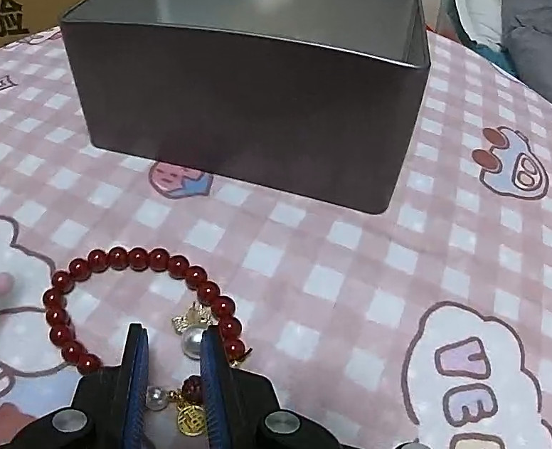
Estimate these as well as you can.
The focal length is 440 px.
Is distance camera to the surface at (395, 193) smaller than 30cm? Yes.
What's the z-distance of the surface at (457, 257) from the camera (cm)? 16.7
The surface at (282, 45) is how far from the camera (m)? 0.136
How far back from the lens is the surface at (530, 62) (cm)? 80.5
